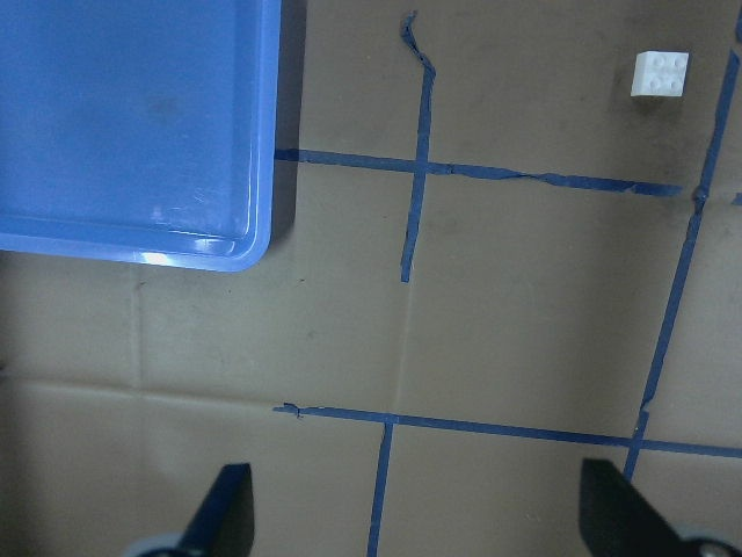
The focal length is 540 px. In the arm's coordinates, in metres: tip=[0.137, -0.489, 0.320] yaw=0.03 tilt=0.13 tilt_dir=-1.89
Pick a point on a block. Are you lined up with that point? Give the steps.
Block: pixel (661, 70)
Going straight down, the gripper lands at: (404, 266)
Gap right in the picture ≈ 0.197 m
Gap up in the picture ≈ 0.156 m
Picture right, in the arm's axes = (cos(yaw), sin(yaw)) = (cos(0.03), sin(0.03)) = (1.000, 0.030)
Picture up, in the arm's axes = (-sin(yaw), cos(yaw)) = (-0.030, 1.000)
Move = gap right · picture right + gap up · picture up = 0.197 · (1.000, 0.030) + 0.156 · (-0.030, 1.000) = (0.192, 0.162) m
Goal = tip + move = (0.137, -0.489) + (0.192, 0.162) = (0.329, -0.327) m
Length of the move = √(0.192² + 0.162²) = 0.251 m
Lined up (within 0.02 m)? 0.251 ≥ 0.02, so no
